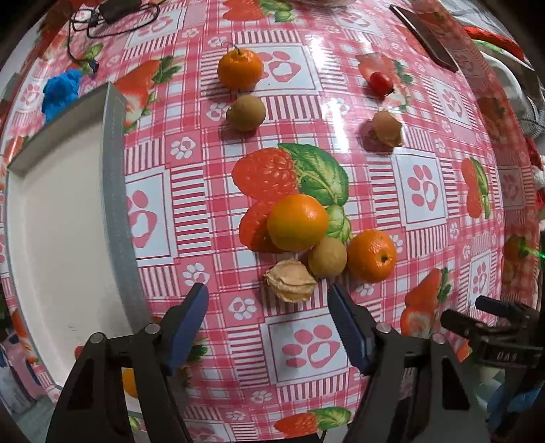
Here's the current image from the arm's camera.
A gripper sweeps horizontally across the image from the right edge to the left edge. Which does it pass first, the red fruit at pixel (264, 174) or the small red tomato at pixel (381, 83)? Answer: the small red tomato
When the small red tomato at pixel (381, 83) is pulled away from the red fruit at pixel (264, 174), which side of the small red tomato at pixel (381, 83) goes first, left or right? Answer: right
